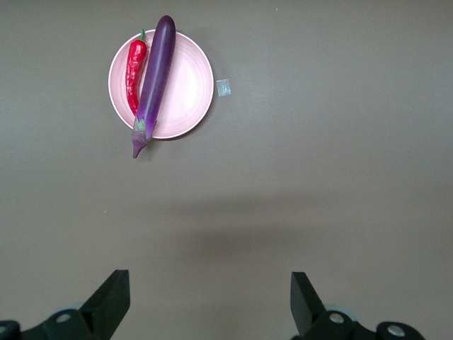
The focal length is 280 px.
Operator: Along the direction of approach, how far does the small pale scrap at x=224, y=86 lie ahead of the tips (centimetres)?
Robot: 37.8
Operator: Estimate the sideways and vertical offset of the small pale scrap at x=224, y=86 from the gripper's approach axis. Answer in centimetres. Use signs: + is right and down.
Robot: 0.2, -19.5
